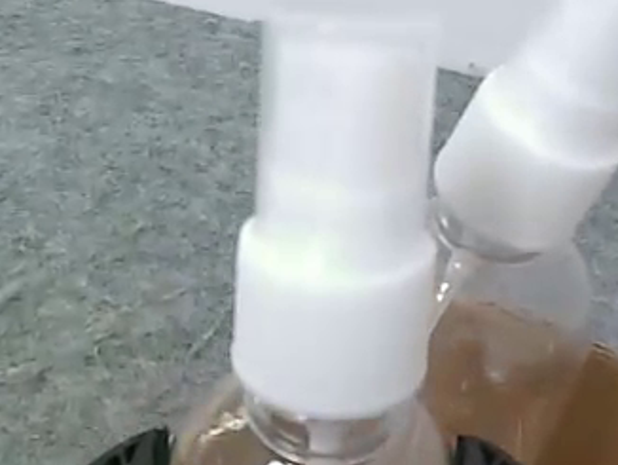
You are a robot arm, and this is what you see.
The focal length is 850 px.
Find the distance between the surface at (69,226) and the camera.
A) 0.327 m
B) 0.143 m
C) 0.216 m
A

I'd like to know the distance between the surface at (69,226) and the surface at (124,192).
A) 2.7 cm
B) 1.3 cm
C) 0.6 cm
A

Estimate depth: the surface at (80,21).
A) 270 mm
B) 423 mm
B

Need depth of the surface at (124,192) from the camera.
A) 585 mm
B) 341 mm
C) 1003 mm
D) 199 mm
B

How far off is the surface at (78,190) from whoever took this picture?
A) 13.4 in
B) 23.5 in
A

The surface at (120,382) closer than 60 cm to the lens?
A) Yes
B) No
A

